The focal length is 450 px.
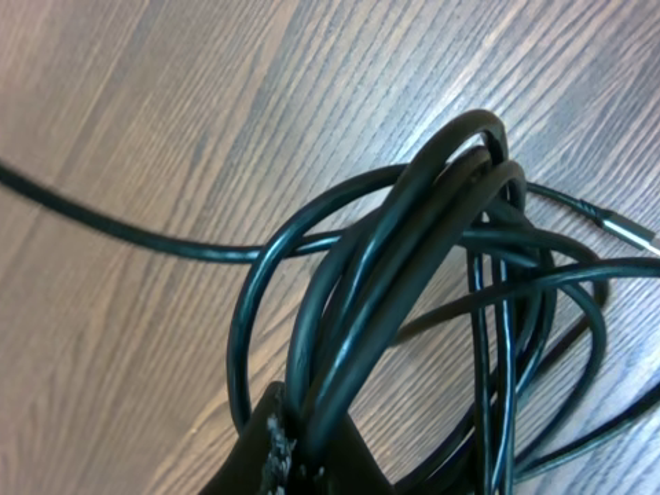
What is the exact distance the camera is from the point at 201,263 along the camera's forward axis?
31.2cm

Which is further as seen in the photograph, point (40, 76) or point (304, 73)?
point (40, 76)

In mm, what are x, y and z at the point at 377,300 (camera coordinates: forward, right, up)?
(72, 7, -8)

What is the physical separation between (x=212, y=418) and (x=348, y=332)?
0.913 ft

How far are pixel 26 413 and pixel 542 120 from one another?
0.44m

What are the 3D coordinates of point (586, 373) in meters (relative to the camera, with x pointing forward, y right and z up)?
(0.234, 0.132, -0.065)

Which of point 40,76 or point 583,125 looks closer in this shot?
point 583,125

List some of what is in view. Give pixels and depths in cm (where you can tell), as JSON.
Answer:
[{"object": "cables", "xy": [420, 277]}, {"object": "silver-tipped plug", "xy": [633, 234], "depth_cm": 23.6}]

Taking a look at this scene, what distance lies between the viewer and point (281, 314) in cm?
29.5

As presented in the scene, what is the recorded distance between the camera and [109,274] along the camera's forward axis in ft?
1.10

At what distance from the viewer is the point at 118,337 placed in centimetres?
33.4

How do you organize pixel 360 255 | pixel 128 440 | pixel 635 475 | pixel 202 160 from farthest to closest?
pixel 128 440 → pixel 202 160 → pixel 635 475 → pixel 360 255

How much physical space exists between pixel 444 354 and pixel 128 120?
27.5 centimetres

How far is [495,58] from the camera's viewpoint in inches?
9.98

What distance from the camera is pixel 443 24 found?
26.1cm

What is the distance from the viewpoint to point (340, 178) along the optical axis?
0.920 ft

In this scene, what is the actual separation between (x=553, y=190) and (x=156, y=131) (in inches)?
10.37

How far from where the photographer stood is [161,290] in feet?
1.05
